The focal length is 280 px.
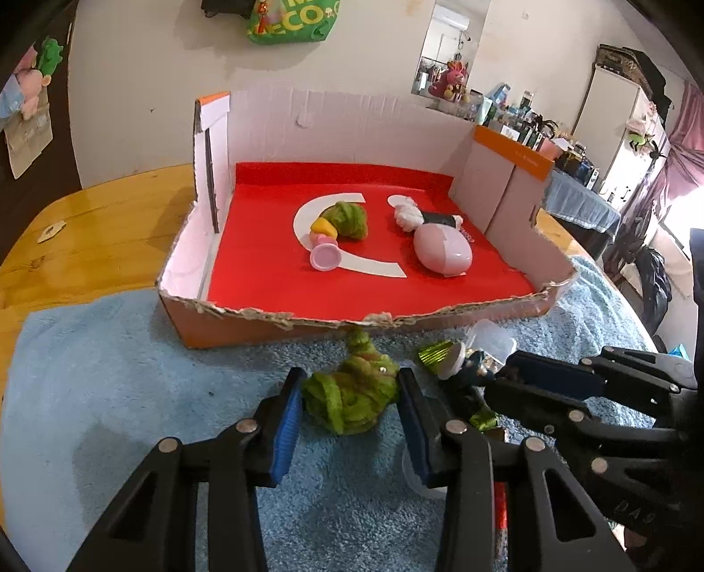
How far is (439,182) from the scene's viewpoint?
0.314 m

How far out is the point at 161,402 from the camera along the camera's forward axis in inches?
4.09

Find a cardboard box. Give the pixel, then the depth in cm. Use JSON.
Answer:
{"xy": [278, 324], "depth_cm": 10.5}

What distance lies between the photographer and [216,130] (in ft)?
0.575

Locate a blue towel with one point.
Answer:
(104,376)

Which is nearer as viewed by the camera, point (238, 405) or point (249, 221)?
point (238, 405)

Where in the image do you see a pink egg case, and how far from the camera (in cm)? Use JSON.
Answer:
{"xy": [442, 252], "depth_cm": 19.2}

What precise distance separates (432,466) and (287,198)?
0.255 metres

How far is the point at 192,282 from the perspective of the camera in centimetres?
14.1

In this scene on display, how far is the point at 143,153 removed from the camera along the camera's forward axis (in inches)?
36.37

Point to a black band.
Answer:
(439, 219)

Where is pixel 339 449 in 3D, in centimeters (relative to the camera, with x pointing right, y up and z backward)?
(-0.6, -7.4, -10.9)

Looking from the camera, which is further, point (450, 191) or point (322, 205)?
point (450, 191)

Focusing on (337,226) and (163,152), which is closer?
(337,226)

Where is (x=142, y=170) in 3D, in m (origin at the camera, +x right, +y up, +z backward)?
(-1.032, 0.596, -0.981)

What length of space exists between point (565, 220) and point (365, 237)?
1.238 m

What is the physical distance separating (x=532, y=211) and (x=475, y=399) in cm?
18.8

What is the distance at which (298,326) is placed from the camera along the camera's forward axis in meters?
0.108

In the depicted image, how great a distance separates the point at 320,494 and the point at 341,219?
0.584ft

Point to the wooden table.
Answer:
[104,218]

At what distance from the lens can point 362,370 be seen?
10.6 cm

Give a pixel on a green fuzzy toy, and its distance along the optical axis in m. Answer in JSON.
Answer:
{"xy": [347, 217], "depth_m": 0.203}

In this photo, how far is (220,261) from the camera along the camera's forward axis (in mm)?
179
